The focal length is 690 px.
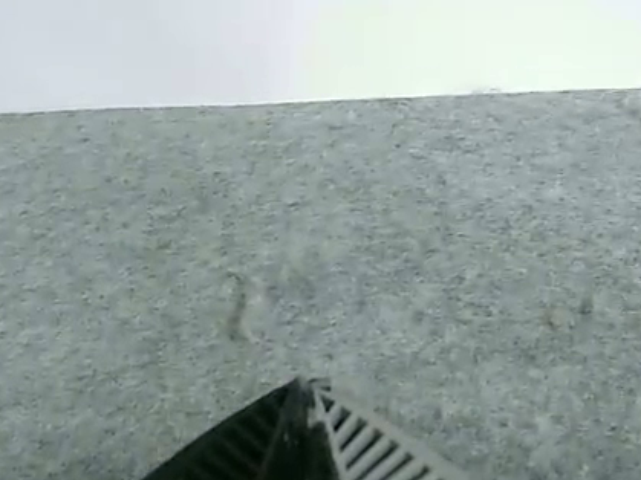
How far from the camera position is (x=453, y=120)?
0.419 m

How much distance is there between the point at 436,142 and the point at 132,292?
19.1 centimetres

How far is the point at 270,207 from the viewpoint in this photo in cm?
36.7

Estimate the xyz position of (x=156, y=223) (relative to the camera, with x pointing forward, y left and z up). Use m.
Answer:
(0.365, 0.085, 0.008)

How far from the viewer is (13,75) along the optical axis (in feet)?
1.576

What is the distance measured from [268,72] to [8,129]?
6.98 inches

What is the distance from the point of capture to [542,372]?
0.839 ft

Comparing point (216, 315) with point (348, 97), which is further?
point (348, 97)

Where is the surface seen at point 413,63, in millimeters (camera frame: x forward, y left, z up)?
(439, -58, 110)

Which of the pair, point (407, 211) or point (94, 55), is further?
point (94, 55)

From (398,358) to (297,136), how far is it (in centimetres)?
19.4

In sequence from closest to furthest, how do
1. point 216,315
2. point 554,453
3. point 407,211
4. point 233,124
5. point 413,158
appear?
point 554,453 → point 216,315 → point 407,211 → point 413,158 → point 233,124

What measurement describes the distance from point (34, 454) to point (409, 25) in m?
0.314

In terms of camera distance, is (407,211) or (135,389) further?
(407,211)

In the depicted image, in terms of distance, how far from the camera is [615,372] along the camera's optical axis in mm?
252

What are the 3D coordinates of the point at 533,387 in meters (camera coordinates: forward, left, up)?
(0.250, -0.079, -0.055)

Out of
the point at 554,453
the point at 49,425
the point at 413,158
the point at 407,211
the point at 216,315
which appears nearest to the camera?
the point at 554,453

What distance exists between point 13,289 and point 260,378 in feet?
0.463

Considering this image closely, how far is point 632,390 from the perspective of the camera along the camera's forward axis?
24.4cm

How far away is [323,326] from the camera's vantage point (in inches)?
11.37

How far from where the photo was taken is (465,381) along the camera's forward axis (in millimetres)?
256

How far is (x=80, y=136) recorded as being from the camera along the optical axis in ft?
1.485

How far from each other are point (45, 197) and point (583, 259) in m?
0.290
